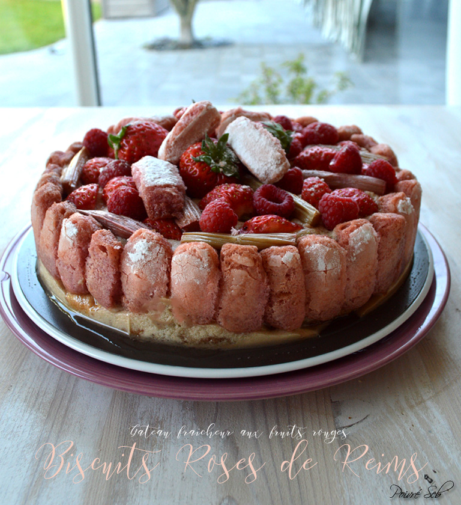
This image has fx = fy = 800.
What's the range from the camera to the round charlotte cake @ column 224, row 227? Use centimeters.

48.7

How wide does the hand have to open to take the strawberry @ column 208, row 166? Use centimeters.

3.3

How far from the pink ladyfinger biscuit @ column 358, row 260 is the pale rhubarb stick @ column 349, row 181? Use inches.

3.2

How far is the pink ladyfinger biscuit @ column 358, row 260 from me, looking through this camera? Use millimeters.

491

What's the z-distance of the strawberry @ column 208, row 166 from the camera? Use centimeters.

52.8

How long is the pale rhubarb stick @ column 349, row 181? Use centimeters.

5.8

